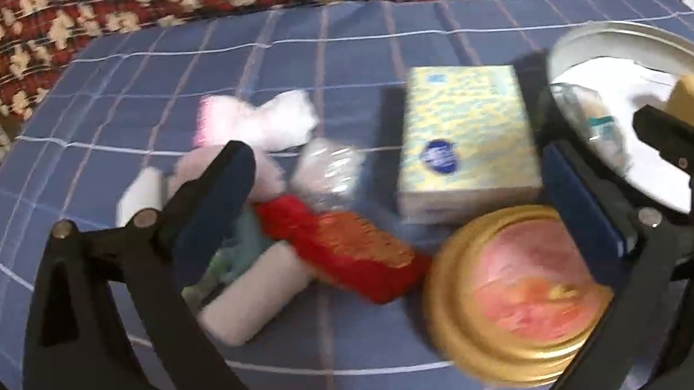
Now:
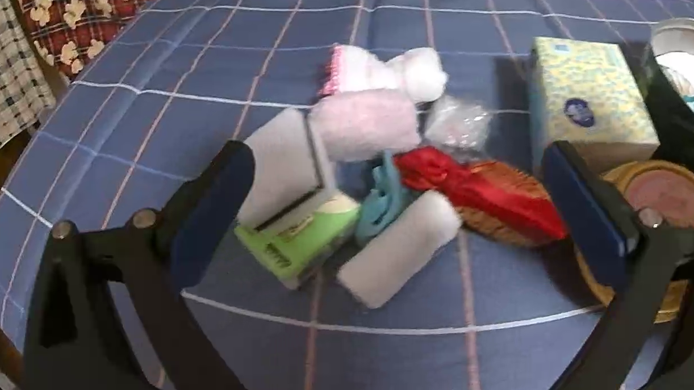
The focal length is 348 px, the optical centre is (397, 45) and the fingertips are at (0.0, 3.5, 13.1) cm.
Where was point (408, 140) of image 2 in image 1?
[268, 189]
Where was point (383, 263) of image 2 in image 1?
[237, 308]
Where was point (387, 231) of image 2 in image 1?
[239, 279]
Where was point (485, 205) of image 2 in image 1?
[327, 259]
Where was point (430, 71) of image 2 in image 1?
[292, 118]
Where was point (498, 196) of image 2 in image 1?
[340, 250]
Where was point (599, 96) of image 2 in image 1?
[469, 134]
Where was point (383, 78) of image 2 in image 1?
[248, 127]
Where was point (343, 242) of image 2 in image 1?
[215, 285]
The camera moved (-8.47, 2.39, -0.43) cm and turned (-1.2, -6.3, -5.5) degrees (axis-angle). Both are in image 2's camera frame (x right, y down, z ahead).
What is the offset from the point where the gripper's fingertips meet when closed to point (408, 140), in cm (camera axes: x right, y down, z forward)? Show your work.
Match in image 1: (268, 189)
Lens distortion: too large to triangulate
Estimated depth ≈ 22.1 cm
Right of the camera ≈ 0.7 cm
Down from the camera ≈ 6.2 cm
From the fingertips = (right, down, depth) − fingertips = (0.7, 6.2, 22.1) − (0.0, 3.5, 13.1) = (0.7, 2.7, 9.0) cm
If I closed now, would that point be between the fingertips? no
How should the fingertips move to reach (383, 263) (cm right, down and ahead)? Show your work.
Match in image 1: (237, 308)
Lens distortion: too large to triangulate
Estimated depth ≈ 16.2 cm
Right of the camera ≈ -0.7 cm
Down from the camera ≈ 11.9 cm
From the fingertips = (right, down, depth) − fingertips = (-0.7, 11.9, 16.2) − (0.0, 3.5, 13.1) = (-0.7, 8.4, 3.1) cm
If I closed now, would that point be between the fingertips? no
